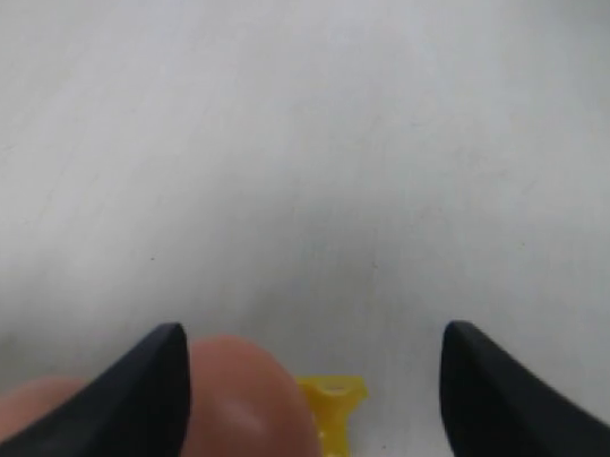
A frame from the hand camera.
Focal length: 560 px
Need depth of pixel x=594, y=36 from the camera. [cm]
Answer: 36.6
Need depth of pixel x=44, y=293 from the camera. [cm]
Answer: 22.5
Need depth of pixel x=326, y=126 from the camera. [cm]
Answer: 29.7
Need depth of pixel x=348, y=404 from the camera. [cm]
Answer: 19.9
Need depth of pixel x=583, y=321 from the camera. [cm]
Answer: 23.5
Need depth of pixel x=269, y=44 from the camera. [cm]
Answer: 33.8
